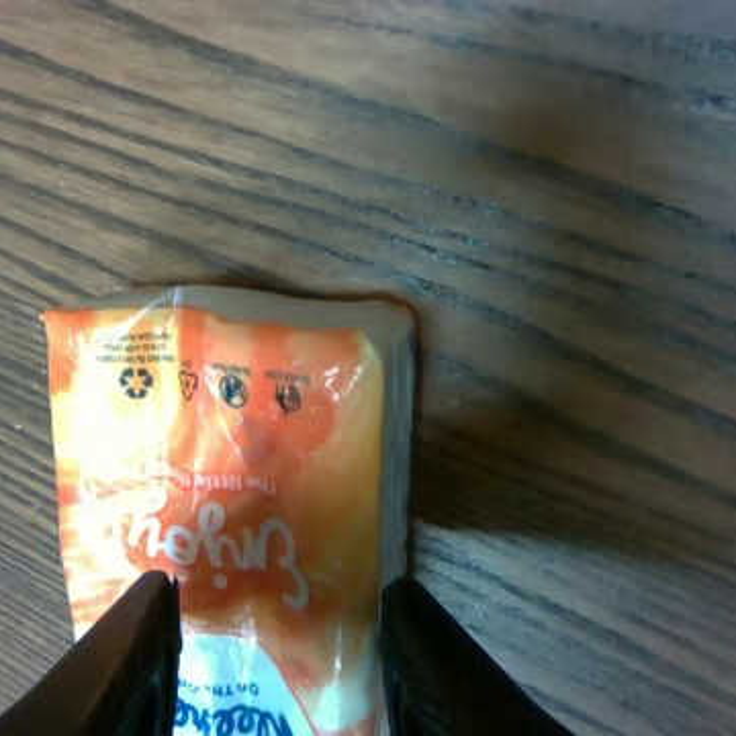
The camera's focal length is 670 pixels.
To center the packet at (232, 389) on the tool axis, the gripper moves 0.3 in to the left and 1.2 in up.
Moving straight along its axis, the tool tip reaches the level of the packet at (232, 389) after 0.4 in.
